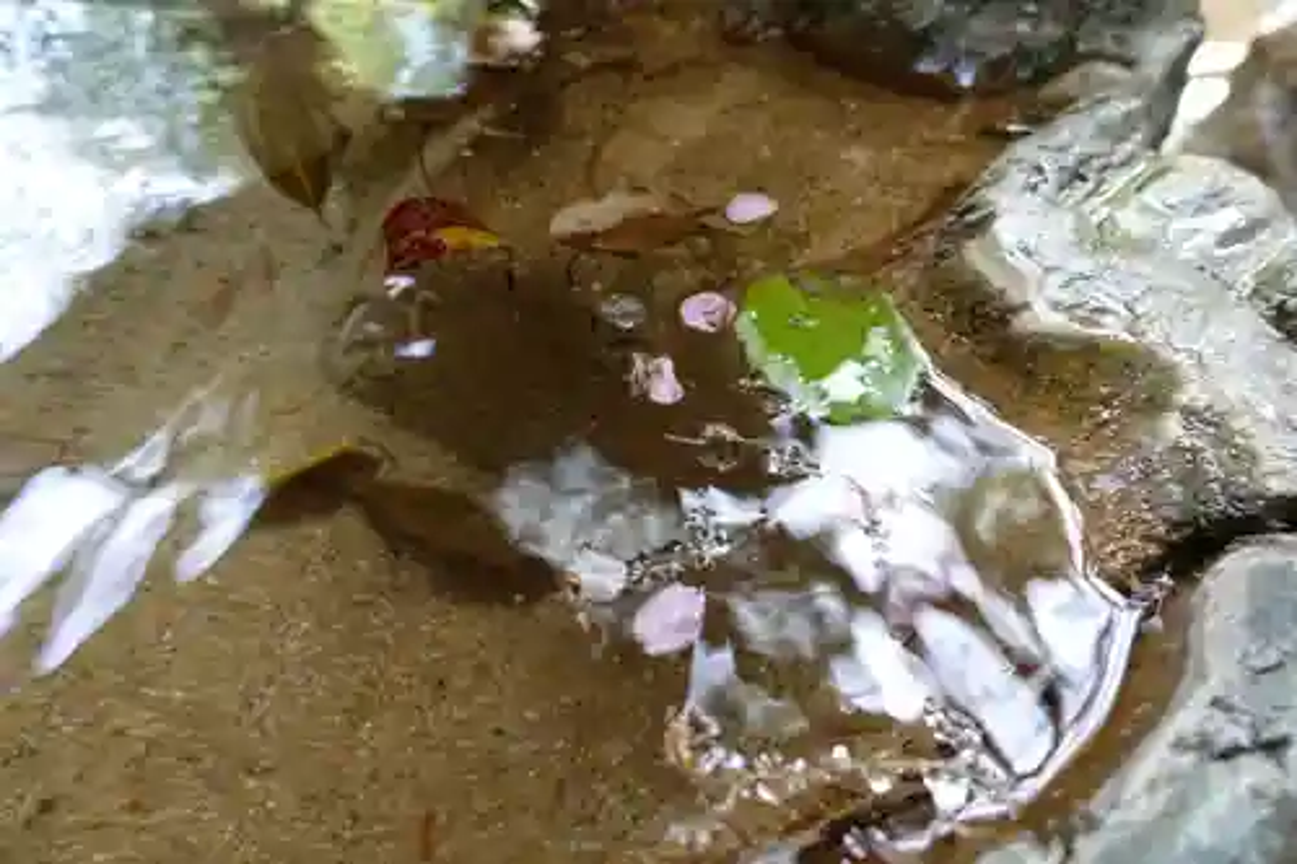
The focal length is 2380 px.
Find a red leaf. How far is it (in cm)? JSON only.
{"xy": [424, 232], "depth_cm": 60.7}
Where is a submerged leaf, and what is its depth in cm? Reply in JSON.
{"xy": [831, 346], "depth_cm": 57.8}
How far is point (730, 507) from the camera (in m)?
0.56
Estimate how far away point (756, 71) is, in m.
0.67
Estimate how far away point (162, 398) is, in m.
0.58
